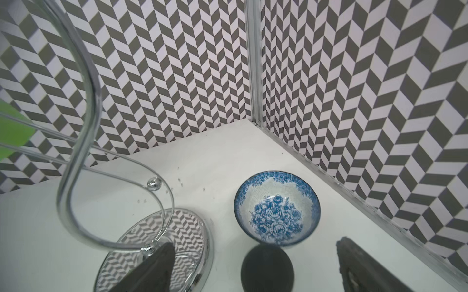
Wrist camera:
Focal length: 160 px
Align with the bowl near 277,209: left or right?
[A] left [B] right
B
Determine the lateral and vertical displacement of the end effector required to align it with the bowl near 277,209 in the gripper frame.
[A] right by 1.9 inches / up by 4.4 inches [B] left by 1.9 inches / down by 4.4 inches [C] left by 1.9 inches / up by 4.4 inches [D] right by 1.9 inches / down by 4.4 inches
D
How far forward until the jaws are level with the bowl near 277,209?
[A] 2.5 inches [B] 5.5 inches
B
